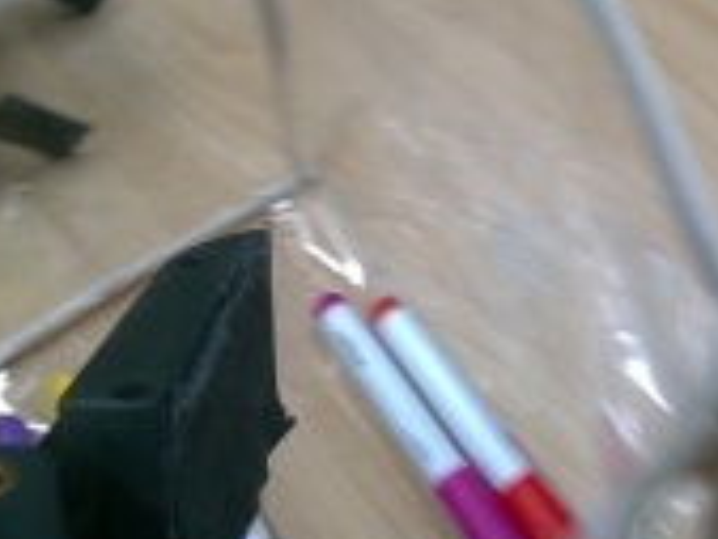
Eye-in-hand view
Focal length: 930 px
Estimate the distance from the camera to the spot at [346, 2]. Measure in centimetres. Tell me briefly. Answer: Somewhere near 47.4 cm.
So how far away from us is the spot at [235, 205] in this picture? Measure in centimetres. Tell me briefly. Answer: About 41.2 cm.
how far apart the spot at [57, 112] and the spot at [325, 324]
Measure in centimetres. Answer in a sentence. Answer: My estimate is 18.5 cm.
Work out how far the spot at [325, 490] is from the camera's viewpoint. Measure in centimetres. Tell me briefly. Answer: Approximately 34.1 cm.
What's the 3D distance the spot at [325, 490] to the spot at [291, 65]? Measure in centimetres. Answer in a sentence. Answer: It comes to 21.3 cm.
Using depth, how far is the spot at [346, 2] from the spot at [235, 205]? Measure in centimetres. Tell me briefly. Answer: Just about 13.5 cm.
